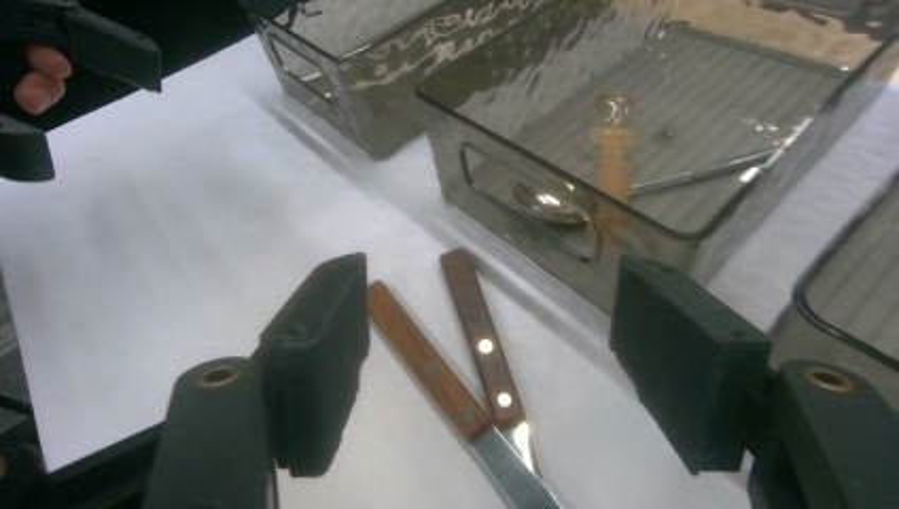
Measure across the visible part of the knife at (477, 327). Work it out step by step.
Physical size ≈ 10.7 cm
Opposite edges: (452, 253), (524, 461)
Apparent size = √((524 − 452)² + (461 − 253)²) = 220 px
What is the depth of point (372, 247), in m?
0.273
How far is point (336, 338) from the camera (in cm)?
7.5
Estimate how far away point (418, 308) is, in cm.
24.2
